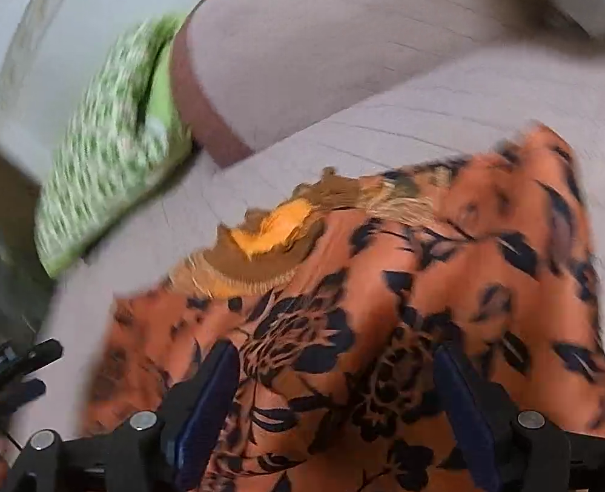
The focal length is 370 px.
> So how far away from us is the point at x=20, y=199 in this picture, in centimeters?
96.1 cm.
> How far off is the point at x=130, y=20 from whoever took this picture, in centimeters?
66.6 cm.
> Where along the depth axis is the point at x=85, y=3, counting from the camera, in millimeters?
625 mm.
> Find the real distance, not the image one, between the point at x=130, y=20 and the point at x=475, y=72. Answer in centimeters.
75.3 cm.
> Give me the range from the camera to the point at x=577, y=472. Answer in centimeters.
5.2 cm.
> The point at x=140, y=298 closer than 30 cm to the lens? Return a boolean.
False
